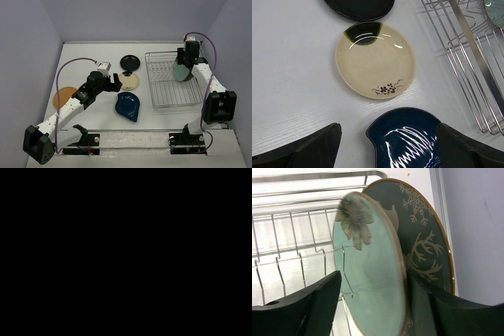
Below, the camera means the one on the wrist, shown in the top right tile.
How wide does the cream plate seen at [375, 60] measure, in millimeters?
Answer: Approximately 152 mm
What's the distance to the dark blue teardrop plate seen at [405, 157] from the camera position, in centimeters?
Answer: Approximately 30.0 cm
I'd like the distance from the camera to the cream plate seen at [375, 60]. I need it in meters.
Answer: Approximately 0.332 m
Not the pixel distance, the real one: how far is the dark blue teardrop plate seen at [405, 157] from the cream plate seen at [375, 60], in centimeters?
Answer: Approximately 18.8 cm
